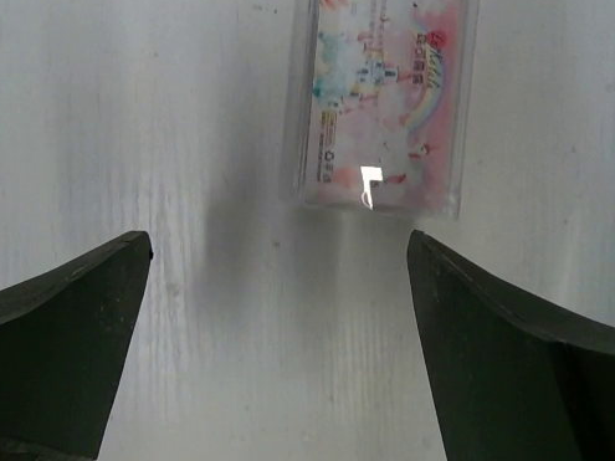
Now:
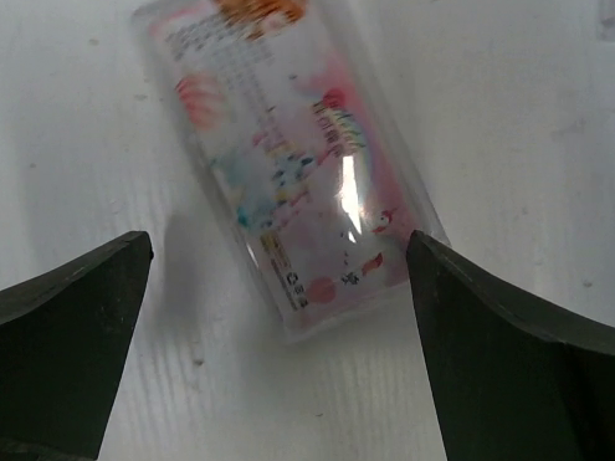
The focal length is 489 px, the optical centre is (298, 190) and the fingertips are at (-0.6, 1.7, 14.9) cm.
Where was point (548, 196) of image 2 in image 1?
[595, 139]
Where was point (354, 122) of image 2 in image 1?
[441, 64]
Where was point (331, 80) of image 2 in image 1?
[442, 23]
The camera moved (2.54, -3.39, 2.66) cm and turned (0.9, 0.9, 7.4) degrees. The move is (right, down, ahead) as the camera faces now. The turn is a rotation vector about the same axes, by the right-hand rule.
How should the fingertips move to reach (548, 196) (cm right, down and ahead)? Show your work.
In image 1: (595, 139)
Lens distortion: small
With the camera's turn undone = (595, 139) rotated by (-0.9, -0.9, -7.4) degrees = (576, 110)
Shift in y = 110 - 196 = -86 px
Pixels from centre = 110 - 190 = -80 px
Depth = (focal length * move down - pixels from centre * move ahead) / shift = (489 * (-3.39) - (-80) * 2.66) / (-86) = (-1657.71 - (-212.8)) / (-86) = -1444.91 / (-86) = 16.8 cm
Right of the camera = (x - centre x) * depth / focal length = (548 - 298) * 16.8 / 489 = 8.6 cm
Down from the camera = (y - centre y) * depth / focal length = (196 - 190) * 16.8 / 489 = 0.2 cm
From the fingertips = (right, down, depth) - fingertips = (8.6, 0.2, 16.8) - (-0.6, 1.7, 14.9) = (9.2, -1.5, 1.9) cm
Would closing now pinch that exact spot? no
